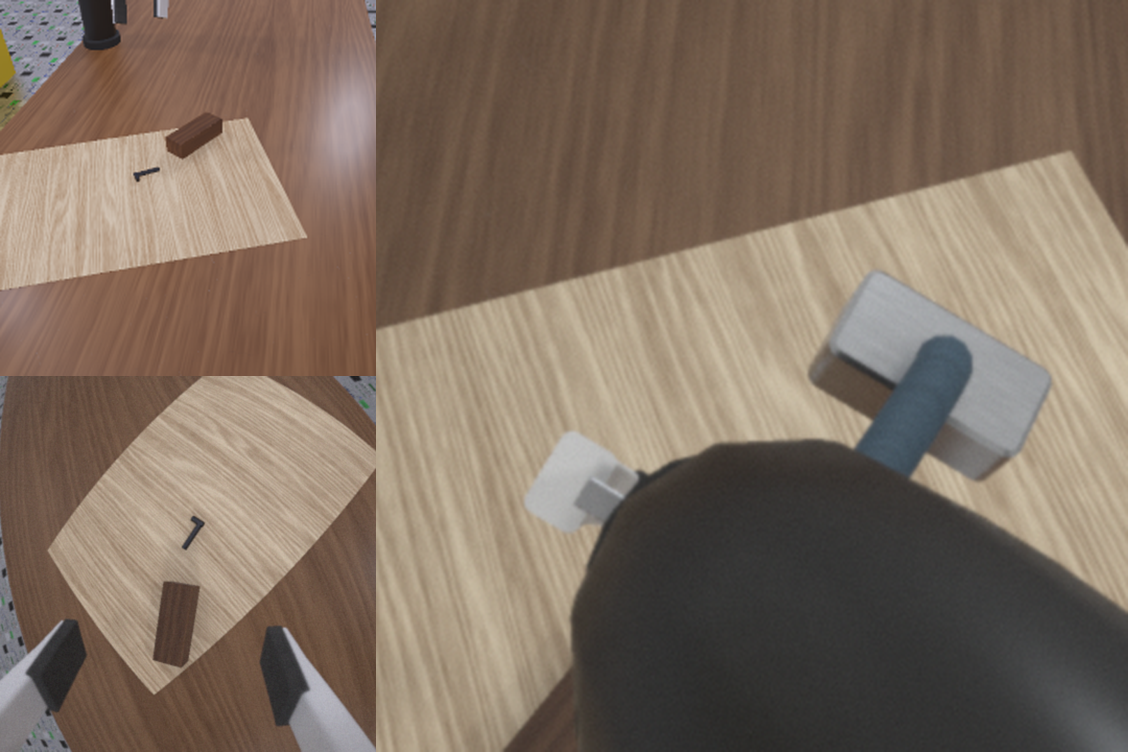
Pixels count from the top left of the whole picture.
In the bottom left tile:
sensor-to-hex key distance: 295 millimeters
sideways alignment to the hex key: 7 millimeters to the right
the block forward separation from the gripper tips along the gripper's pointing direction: 151 millimeters
